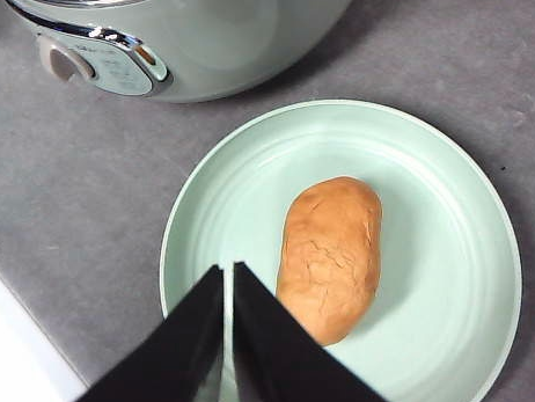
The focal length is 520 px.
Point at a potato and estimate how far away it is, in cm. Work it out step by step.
Location: (330, 268)
Edge pixels: (282, 254), (378, 266)
Apparent span = sqrt((378 - 282)^2 + (266 - 254)^2) = 97 px
Actual span: about 4.9 cm
Depth = focal length * actual span / apparent span = 520 * 4.9 / 97 = 26.3 cm
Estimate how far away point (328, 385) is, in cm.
7.4
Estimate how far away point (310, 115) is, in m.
0.334
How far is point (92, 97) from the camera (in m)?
0.416
